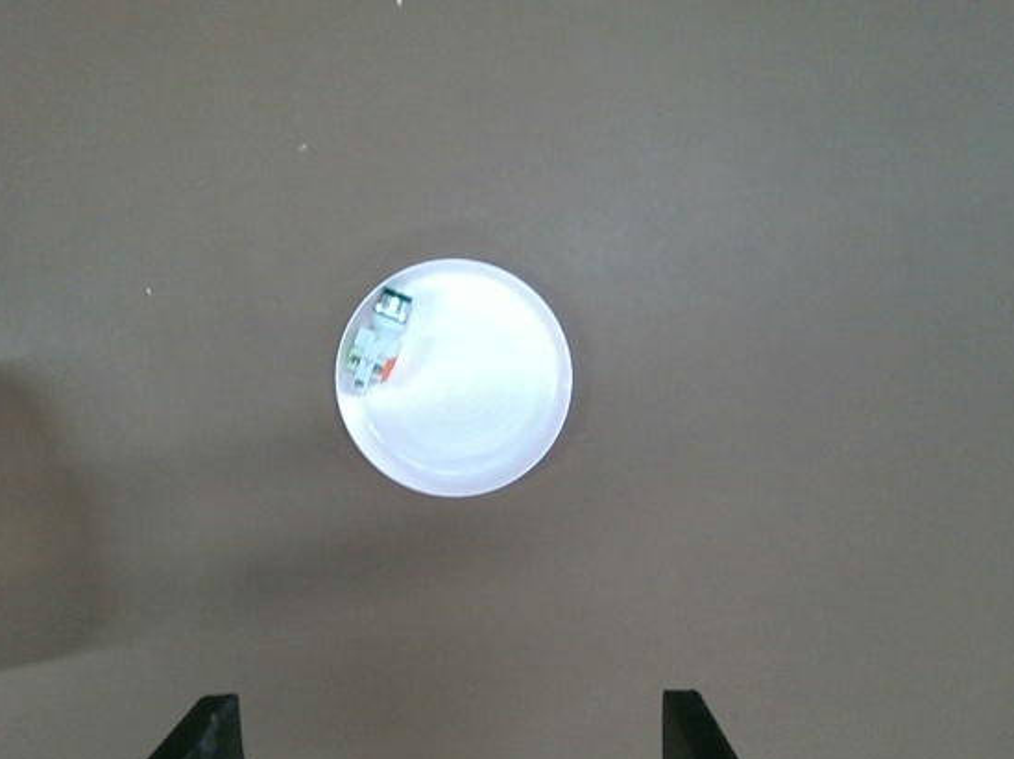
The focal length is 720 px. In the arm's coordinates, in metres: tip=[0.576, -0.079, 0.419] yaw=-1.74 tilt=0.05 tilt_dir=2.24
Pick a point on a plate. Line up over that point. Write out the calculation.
Plate: at (468, 410)
Where the gripper would land: (497, 440)
Offset right in the image ≈ -0.023 m
Offset up in the image ≈ 0.024 m
Image right, in the arm's axes = (cos(yaw), sin(yaw)) = (cos(-1.74), sin(-1.74)) = (-0.168, -0.986)
Image up, in the arm's axes = (-sin(yaw), cos(yaw)) = (0.986, -0.168)
Move = offset right × image right + offset up × image up = -0.023 × (-0.168, -0.986) + 0.024 × (0.986, -0.168) = (0.028, 0.019) m
New position = tip + move = (0.576, -0.079) + (0.028, 0.019) = (0.604, -0.060) m
Distance to move = √(0.028² + 0.019²) = 0.034 m
Lined up to begin with (within 0.02 m)? 0.034 ≥ 0.02, so no
